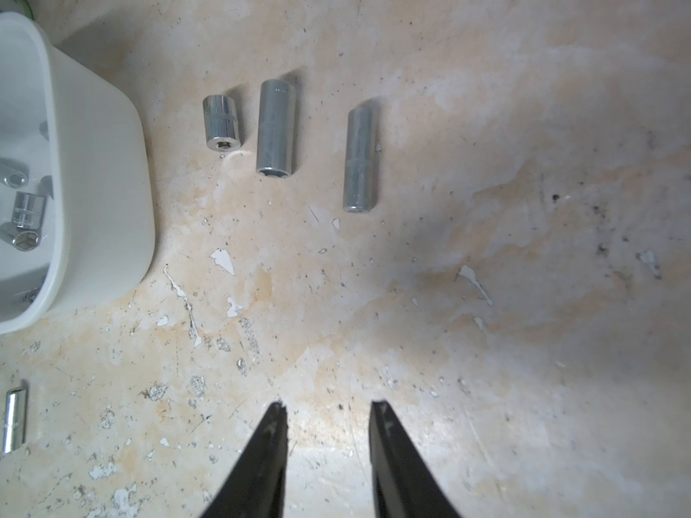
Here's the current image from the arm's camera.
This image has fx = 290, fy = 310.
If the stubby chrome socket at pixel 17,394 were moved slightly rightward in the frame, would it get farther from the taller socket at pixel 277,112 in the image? No.
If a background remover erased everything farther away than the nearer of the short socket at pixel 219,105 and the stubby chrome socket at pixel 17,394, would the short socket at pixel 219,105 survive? Yes.
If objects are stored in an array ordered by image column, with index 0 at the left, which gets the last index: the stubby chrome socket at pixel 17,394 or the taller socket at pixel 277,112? The taller socket.
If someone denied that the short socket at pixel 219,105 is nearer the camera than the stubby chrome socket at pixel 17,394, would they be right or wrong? Wrong.
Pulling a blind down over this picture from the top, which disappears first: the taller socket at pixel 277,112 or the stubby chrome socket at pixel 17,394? The taller socket.
